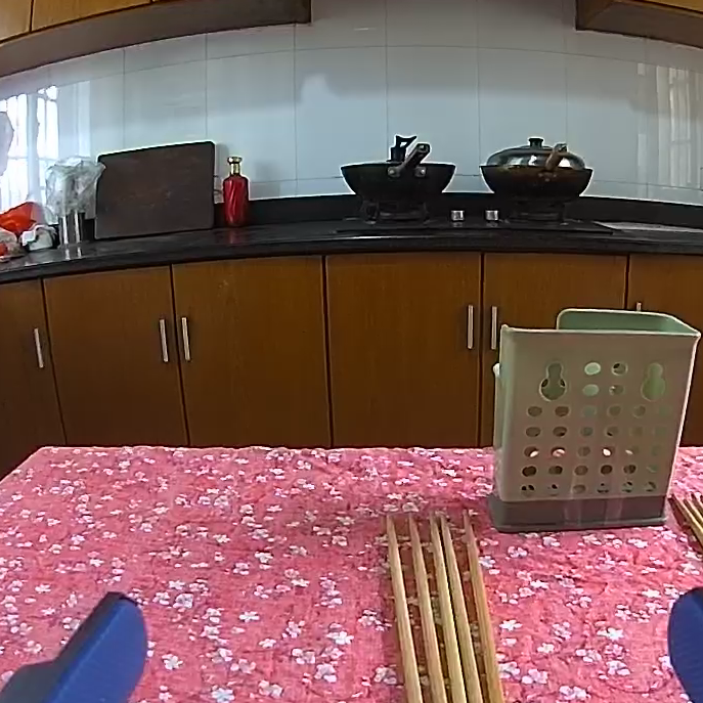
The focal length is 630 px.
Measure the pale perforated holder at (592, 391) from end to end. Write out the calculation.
True size ≈ 15.6 cm
Edge pixels: (590, 527), (598, 309)
Apparent size = √((598 - 590)² + (527 - 309)²) = 218 px
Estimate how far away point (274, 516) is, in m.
0.449
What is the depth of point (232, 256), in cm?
142.2
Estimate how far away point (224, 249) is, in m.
1.422
